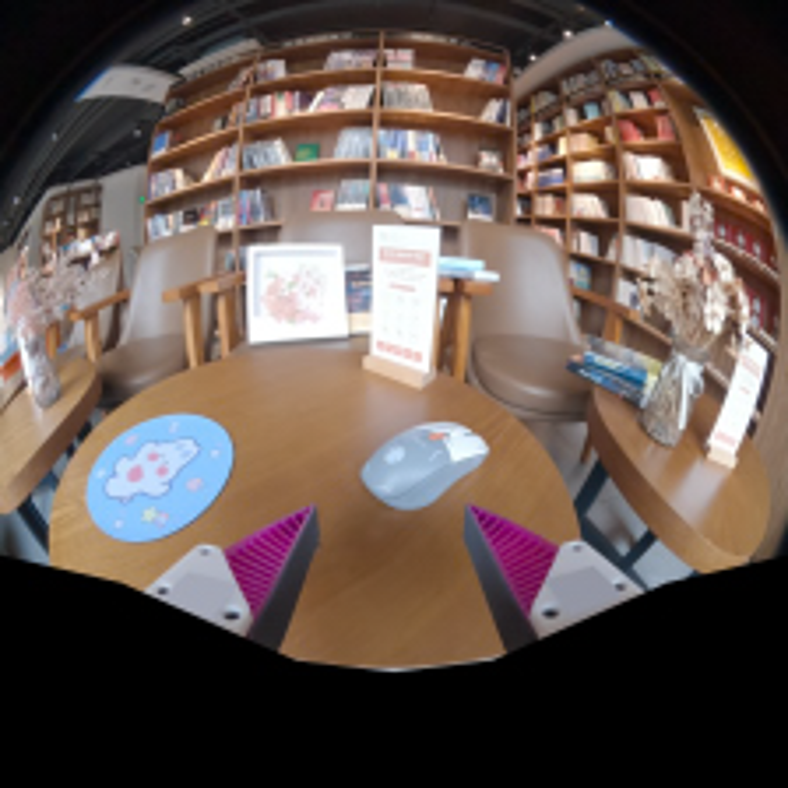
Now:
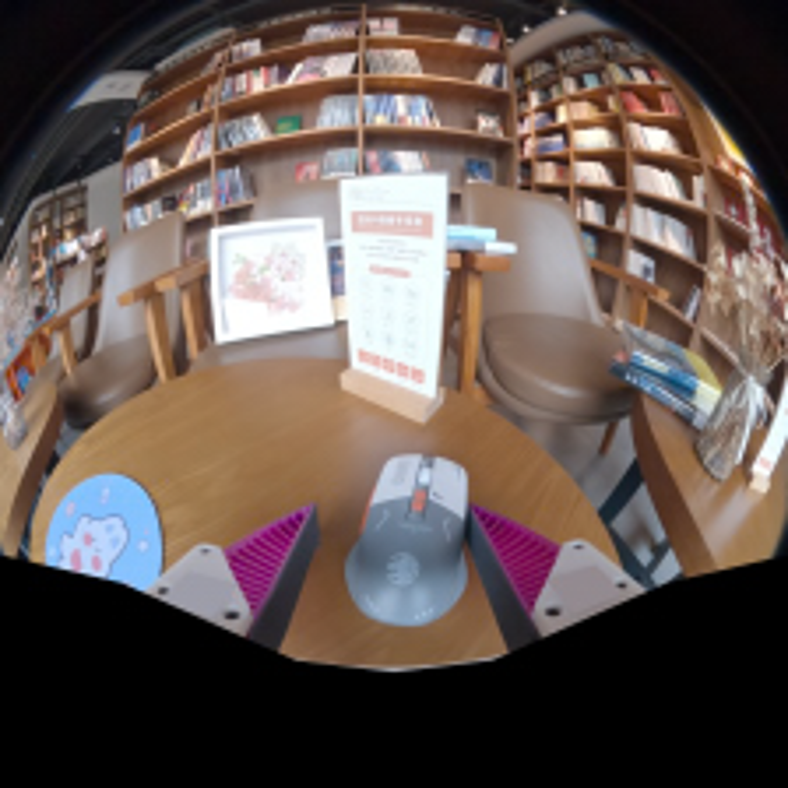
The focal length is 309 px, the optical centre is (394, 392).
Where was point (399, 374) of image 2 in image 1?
[405, 356]
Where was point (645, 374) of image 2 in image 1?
[598, 370]
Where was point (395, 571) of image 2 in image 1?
[404, 432]
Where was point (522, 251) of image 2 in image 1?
[508, 280]
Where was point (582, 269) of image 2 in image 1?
[564, 296]
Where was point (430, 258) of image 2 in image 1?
[428, 278]
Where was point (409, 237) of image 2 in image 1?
[416, 266]
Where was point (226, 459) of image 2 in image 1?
[283, 403]
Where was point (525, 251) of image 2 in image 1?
[512, 280]
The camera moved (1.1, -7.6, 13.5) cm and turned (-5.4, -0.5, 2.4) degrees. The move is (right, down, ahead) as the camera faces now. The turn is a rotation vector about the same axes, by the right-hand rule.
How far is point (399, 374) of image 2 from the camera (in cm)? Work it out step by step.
Same point in image 1: (405, 356)
Lens distortion: small
With the camera's turn undone = (405, 356) rotated by (5.4, 0.5, -2.4) degrees = (406, 326)
Shift in y = 326 - 374 = -48 px
Pixels from centre = 326 - 392 = -66 px
Depth = (focal length * move down - pixels from centre * move ahead) / shift = (309 * (-7.6) - (-66) * 13.5) / (-48) = (-2348.4 - (-891)) / (-48) = -1457.4 / (-48) = 30.4 cm
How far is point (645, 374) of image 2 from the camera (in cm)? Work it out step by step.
Same point in image 1: (598, 370)
Lens distortion: too large to triangulate
Depth ≈ 32.8 cm
